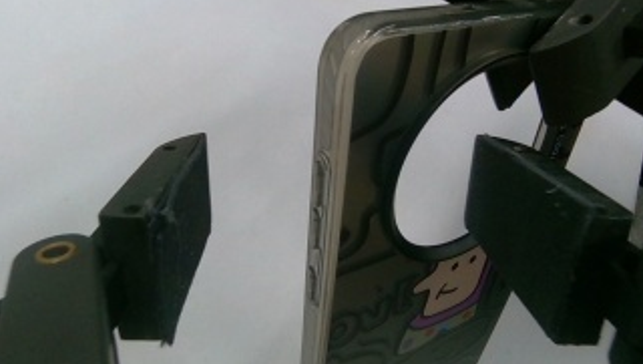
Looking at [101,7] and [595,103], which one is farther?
[101,7]

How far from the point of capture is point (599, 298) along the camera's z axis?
79 mm

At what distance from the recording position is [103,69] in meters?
0.278

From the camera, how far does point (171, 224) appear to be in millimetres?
81

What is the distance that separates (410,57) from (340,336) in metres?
0.074

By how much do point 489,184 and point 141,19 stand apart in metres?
0.306

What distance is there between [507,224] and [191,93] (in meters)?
0.243

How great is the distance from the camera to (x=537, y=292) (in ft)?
0.284

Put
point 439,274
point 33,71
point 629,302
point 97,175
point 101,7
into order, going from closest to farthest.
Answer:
point 629,302
point 439,274
point 97,175
point 33,71
point 101,7

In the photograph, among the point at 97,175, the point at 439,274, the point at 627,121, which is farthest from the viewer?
the point at 627,121

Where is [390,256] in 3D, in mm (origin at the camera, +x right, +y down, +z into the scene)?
(17, 18, 110)

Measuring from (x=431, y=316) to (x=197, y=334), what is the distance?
116 millimetres

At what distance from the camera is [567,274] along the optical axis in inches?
3.08

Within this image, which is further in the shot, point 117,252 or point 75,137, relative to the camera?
point 75,137

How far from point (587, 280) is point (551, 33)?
51mm

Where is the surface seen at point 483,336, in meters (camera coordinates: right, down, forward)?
(0.058, 0.055, 0.162)

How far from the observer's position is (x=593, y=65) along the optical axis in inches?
3.62

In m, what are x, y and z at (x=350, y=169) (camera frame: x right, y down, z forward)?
(0.006, -0.002, 0.087)

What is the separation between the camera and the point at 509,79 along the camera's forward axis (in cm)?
10.5

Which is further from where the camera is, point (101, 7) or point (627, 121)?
point (627, 121)

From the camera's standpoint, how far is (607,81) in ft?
0.316

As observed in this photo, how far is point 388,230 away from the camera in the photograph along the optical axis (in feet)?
0.339
